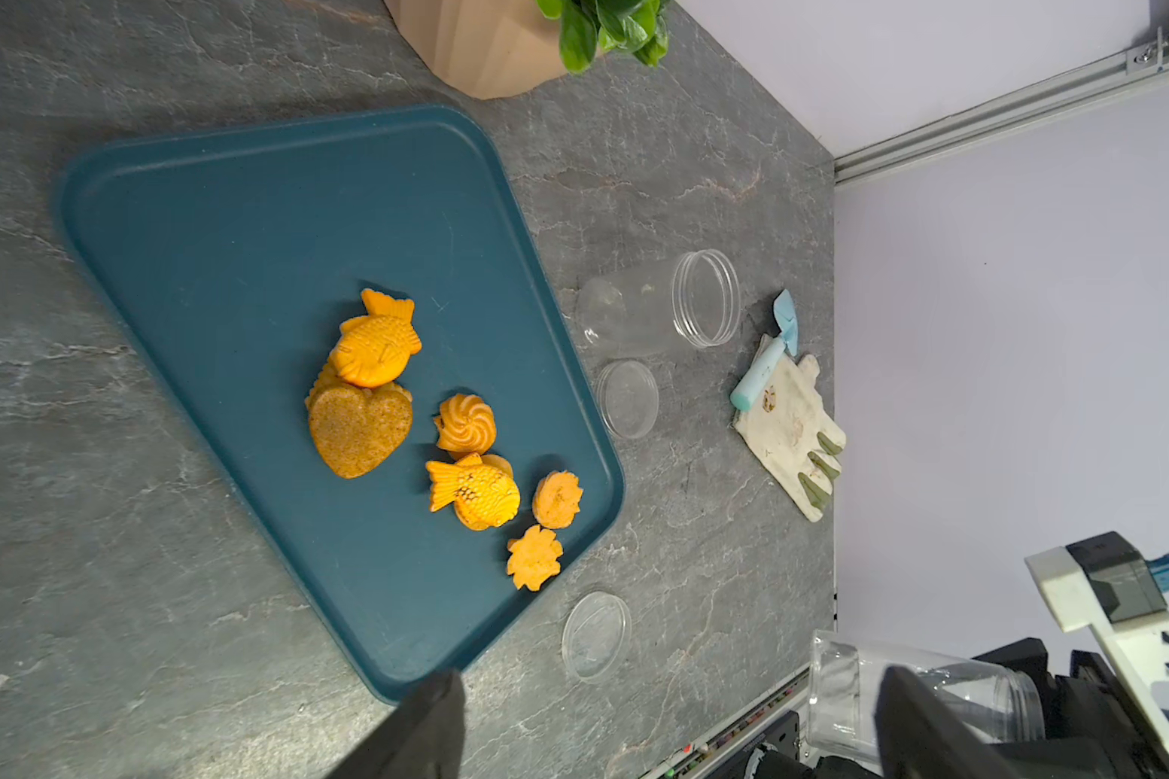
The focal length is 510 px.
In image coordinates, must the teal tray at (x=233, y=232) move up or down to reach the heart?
down
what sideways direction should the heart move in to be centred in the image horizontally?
right
